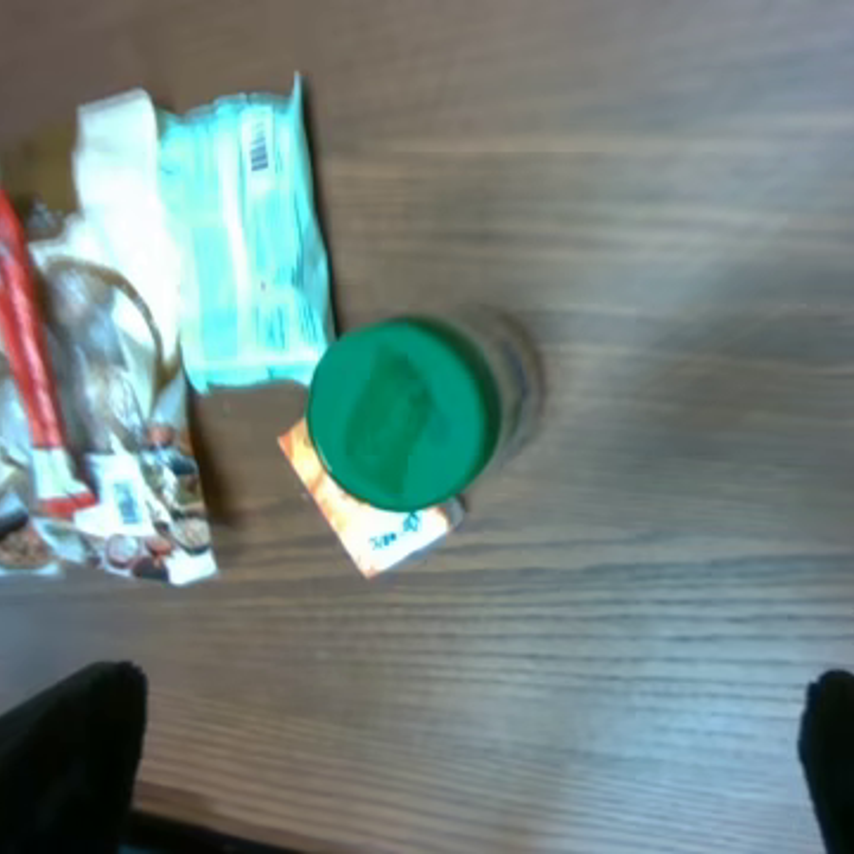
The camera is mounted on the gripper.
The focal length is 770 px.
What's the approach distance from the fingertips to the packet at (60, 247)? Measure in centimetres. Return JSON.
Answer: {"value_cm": 28.6}
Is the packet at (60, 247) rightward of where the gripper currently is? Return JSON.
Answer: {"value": false}
